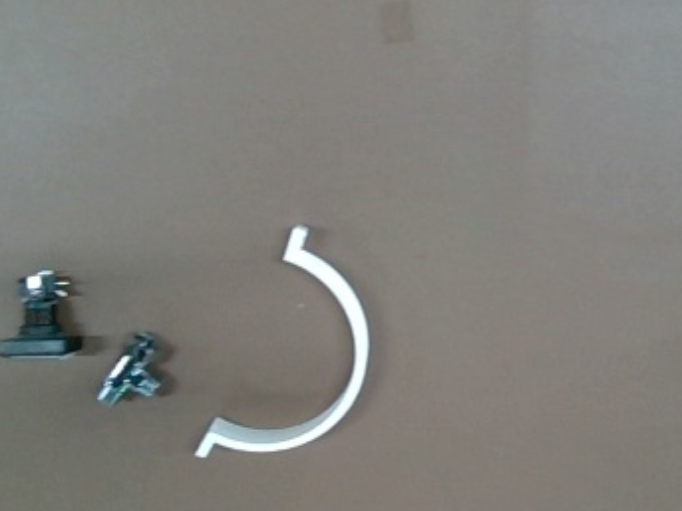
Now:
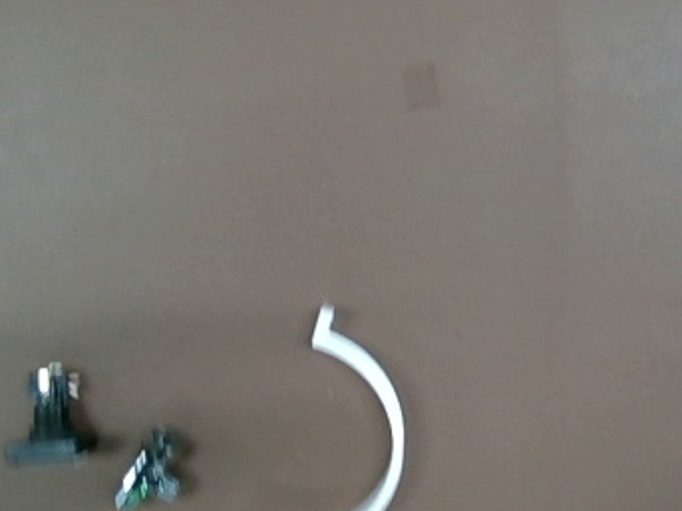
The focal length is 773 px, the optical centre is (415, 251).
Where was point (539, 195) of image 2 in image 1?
[502, 130]
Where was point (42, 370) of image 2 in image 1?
[33, 277]
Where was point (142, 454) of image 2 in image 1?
[124, 356]
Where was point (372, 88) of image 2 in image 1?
[350, 21]
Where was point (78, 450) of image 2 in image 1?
[65, 350]
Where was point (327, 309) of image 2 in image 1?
[300, 227]
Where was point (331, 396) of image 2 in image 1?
[301, 308]
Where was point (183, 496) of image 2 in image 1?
[162, 393]
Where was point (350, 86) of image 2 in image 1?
[329, 18]
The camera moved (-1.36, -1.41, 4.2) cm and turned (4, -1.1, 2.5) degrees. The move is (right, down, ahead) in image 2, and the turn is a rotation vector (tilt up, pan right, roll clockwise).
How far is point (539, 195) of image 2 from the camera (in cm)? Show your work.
Match in image 1: (502, 130)
Lens distortion: small
With the camera's turn undone = (502, 130) rotated by (-4, 1.1, -2.5) degrees = (512, 181)
Disparity in x = 512 - 539 = -27 px
Pixels from centre = 512 - 415 = 97 px
Depth = (focal length * move right - pixels from centre * move ahead) / disparity = (773 * (-1.36) - 97 * 4.2) / (-27) = (-1051.28 - 407.4) / (-27) = -1458.68 / (-27) = 54.0 cm
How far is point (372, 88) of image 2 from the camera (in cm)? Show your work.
Match in image 1: (350, 21)
Lens distortion: small
With the camera's turn undone = (350, 21) rotated by (-4, 1.1, -2.5) degrees = (357, 82)
Disparity in x = 357 - 372 = -15 px
Pixels from centre = 357 - 415 = -58 px
Depth = (focal length * move right - pixels from centre * move ahead) / disparity = (773 * (-1.36) - (-58) * 4.2) / (-15) = (-1051.28 - (-243.6)) / (-15) = -807.68 / (-15) = 53.8 cm
